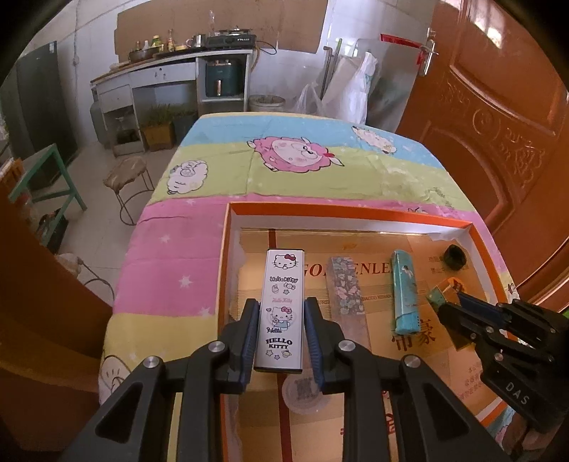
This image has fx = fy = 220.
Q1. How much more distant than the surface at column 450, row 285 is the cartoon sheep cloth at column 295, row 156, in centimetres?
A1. 12.0

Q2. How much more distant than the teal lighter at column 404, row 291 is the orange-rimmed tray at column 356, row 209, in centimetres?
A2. 2.7

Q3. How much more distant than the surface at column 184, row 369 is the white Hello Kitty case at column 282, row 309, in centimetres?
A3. 4.9

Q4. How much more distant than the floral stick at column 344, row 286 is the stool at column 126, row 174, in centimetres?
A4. 65.5

